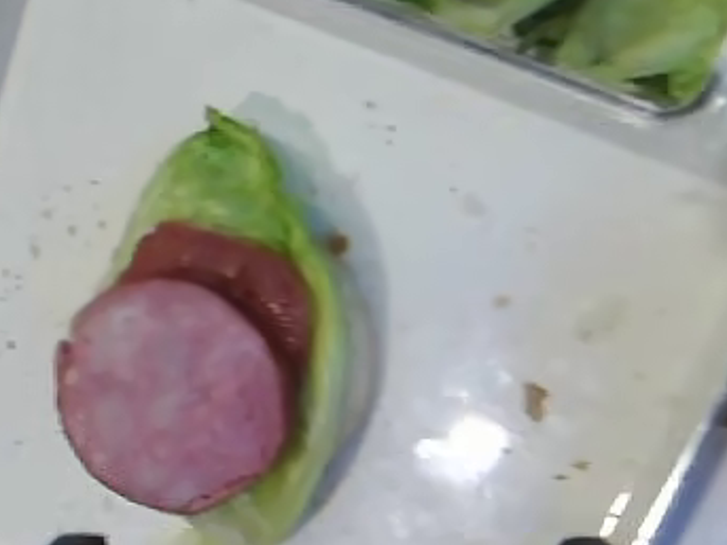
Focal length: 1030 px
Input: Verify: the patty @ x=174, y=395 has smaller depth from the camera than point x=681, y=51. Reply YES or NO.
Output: NO
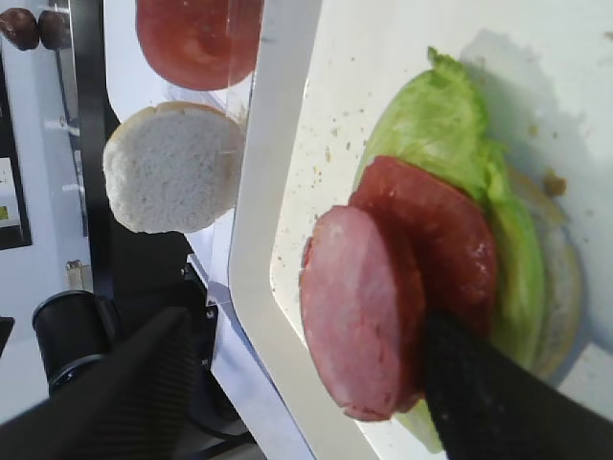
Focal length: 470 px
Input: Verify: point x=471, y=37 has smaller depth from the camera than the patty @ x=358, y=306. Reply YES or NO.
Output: NO
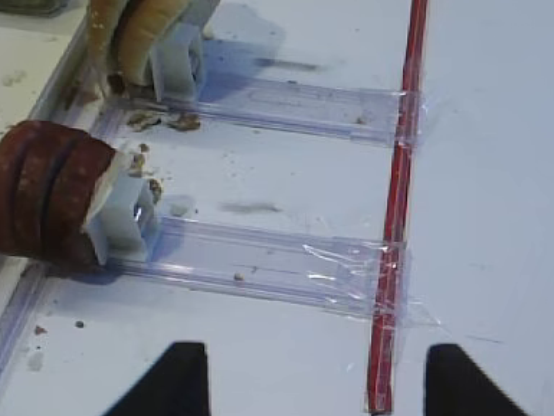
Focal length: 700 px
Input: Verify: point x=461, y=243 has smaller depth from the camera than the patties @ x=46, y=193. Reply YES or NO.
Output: NO
